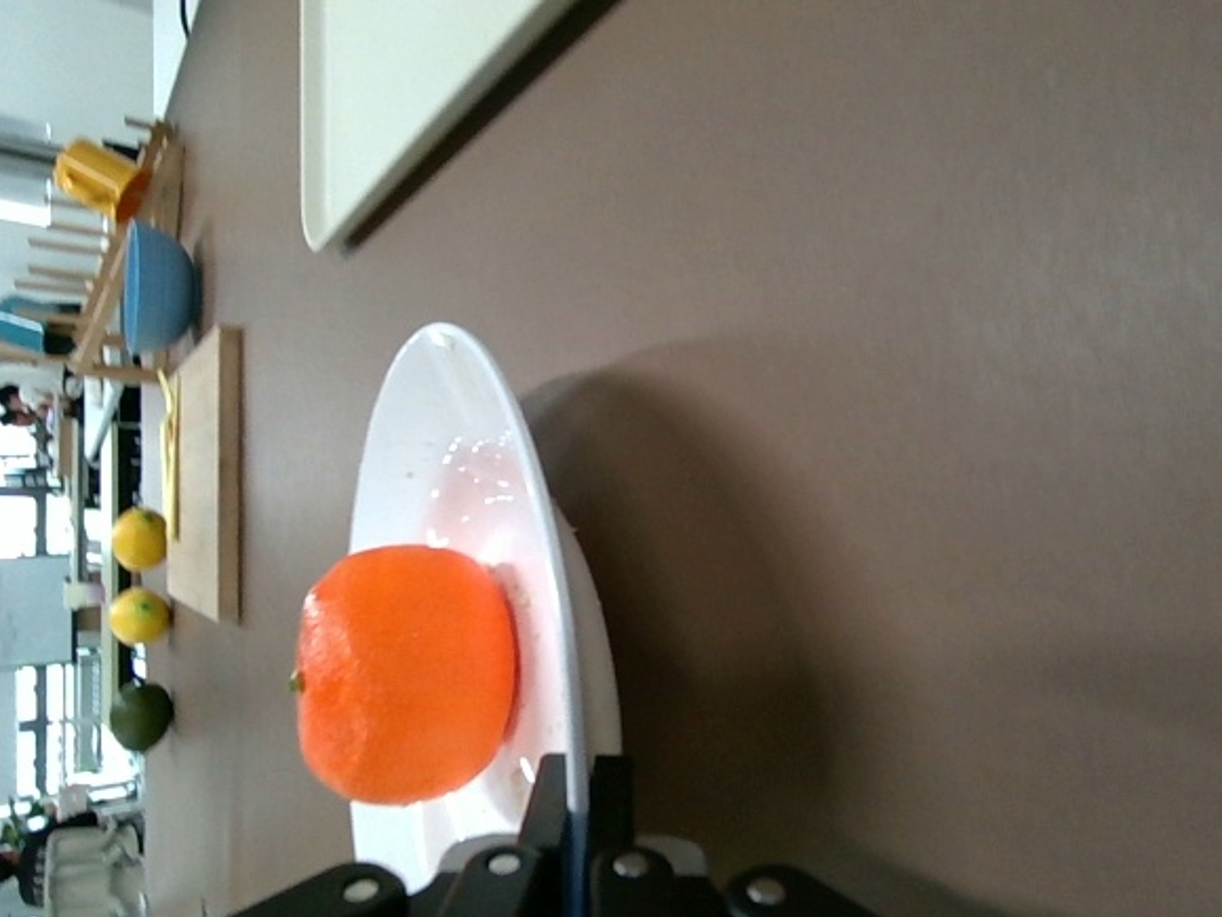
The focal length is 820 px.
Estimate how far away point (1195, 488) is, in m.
0.113
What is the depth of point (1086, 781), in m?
0.125
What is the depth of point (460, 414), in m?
0.231
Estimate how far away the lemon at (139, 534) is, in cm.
97.4
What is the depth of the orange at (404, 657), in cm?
21.2
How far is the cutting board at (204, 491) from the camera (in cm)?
71.3
